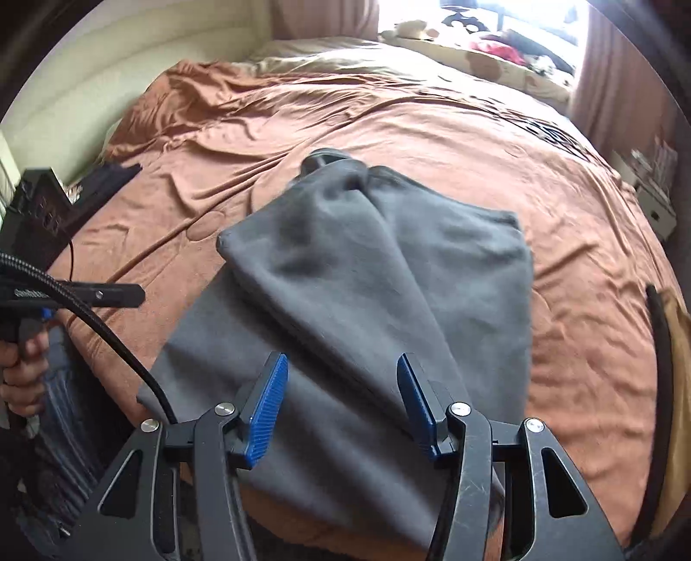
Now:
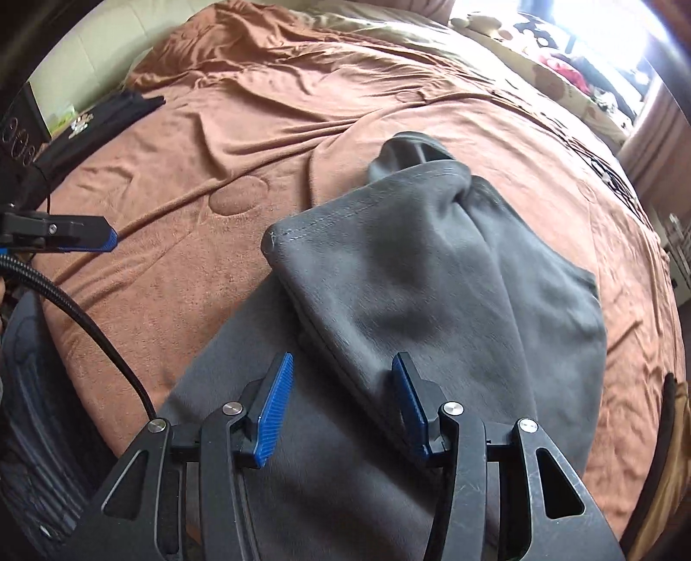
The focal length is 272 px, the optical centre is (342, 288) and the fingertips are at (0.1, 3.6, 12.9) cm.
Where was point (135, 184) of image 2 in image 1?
[132, 233]
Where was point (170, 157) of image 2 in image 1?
[155, 210]
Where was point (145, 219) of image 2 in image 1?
[142, 254]
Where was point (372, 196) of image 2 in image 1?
[281, 200]
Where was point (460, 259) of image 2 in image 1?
[347, 225]
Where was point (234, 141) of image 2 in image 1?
[199, 189]
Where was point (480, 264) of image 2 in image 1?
[367, 225]
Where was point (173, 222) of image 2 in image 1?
[163, 252]
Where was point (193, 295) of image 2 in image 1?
[181, 290]
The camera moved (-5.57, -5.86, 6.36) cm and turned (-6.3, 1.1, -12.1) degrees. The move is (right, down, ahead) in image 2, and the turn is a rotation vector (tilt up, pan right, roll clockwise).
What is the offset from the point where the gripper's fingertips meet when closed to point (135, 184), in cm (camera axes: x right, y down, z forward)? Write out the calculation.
Same point in image 1: (132, 233)
Lens distortion: too large to triangulate
Depth by eye ≈ 19.7 cm
Right of the camera ≈ -20.6 cm
Down from the camera ≈ -10.5 cm
From the fingertips = (right, down, depth) - fingertips = (-20.6, -10.5, 19.7) - (0.1, 3.6, 12.9) = (-20.7, -14.1, 6.8) cm
Between the fingers? no
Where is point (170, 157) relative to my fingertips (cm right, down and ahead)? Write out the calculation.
Same point in image 1: (155, 210)
Lens distortion: too large to triangulate
Depth by eye ≈ 21.9 cm
Right of the camera ≈ -18.1 cm
Down from the camera ≈ -13.9 cm
From the fingertips = (right, down, depth) - fingertips = (-18.1, -13.9, 21.9) - (0.1, 3.6, 12.9) = (-18.2, -17.5, 9.0) cm
Between the fingers? no
